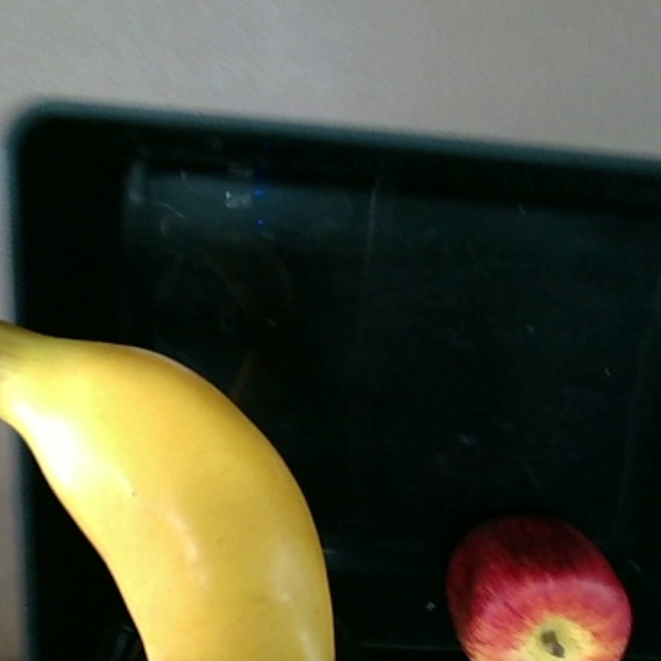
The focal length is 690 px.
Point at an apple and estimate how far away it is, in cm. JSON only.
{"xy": [535, 597], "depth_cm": 26.4}
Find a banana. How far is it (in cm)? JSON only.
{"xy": [186, 499], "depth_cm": 11.5}
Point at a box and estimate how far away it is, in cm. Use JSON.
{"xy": [467, 333], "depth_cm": 29.1}
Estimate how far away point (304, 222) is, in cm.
27.4
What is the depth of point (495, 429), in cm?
30.6
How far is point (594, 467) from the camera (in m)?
0.313
